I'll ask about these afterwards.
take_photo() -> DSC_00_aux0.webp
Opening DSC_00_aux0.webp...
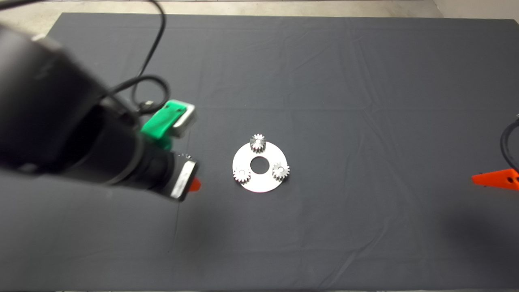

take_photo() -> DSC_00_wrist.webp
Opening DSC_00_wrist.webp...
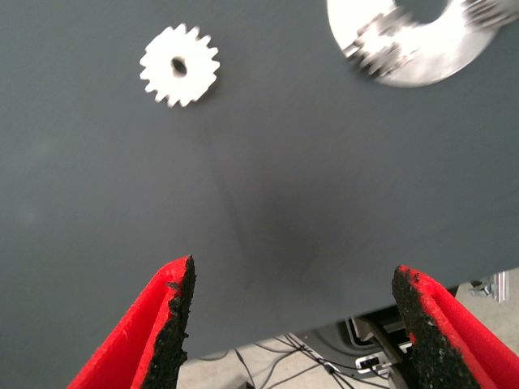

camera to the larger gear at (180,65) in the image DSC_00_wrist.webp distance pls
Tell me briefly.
The depth is 23.0cm.
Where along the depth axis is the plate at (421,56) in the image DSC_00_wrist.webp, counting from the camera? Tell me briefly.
It's about 25.2cm away.
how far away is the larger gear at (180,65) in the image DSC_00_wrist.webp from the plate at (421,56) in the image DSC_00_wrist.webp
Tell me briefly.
They're about 19.0cm apart.
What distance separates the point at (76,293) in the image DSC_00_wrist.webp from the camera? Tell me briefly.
Around 30.3cm.
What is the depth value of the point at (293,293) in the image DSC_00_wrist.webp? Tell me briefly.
It's 31.2cm away.
